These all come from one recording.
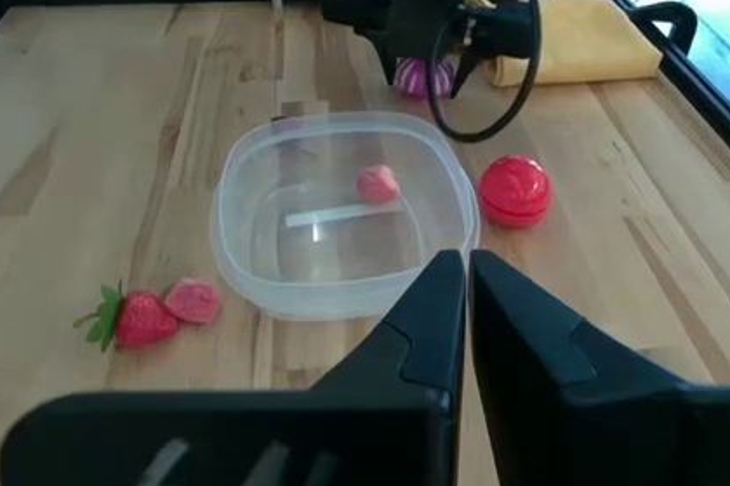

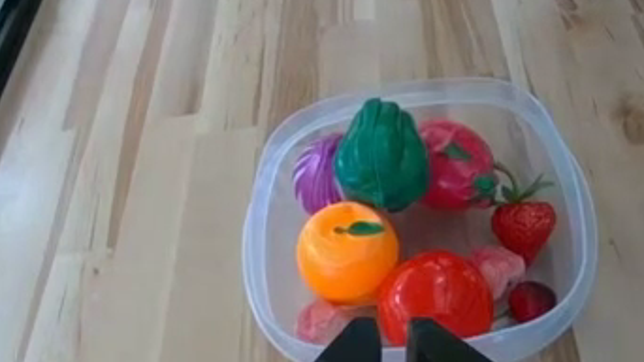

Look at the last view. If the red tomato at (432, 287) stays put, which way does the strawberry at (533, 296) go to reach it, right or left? left
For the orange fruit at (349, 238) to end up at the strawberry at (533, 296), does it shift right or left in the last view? right
